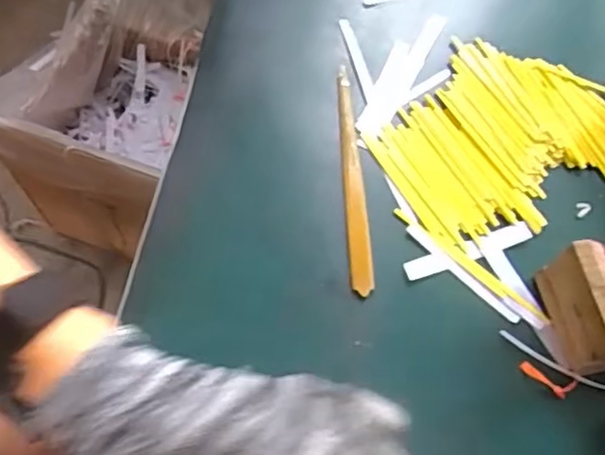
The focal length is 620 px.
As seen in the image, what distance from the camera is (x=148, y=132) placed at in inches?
43.25

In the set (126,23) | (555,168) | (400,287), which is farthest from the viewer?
(126,23)

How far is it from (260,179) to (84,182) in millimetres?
468

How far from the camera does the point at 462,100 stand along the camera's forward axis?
21.77 inches

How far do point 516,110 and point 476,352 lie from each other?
22.5 cm

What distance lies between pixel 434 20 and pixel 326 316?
31.6 centimetres

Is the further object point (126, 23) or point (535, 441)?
point (126, 23)

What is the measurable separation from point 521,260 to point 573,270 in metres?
0.069

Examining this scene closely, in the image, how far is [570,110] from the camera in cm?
55.4

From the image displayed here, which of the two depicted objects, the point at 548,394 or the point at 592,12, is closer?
the point at 548,394

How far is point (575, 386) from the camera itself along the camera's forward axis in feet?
1.480

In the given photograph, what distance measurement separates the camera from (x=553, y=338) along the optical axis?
18.19 inches

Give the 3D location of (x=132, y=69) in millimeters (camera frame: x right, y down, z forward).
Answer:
(-324, -301, 1171)

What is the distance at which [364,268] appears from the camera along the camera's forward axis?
479 mm

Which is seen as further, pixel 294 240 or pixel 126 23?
pixel 126 23

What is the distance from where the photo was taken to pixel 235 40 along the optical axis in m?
0.570

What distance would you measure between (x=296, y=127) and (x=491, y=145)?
0.172 m

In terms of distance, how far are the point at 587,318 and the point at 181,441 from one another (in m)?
0.314

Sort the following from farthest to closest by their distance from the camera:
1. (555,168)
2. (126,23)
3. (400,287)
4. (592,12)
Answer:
(126,23)
(592,12)
(555,168)
(400,287)

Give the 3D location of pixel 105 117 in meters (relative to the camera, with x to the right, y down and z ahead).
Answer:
(-0.360, -0.200, 1.125)

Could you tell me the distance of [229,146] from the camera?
0.500 meters

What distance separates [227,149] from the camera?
1.637 feet

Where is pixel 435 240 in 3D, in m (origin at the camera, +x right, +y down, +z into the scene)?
(0.107, 0.011, 0.495)
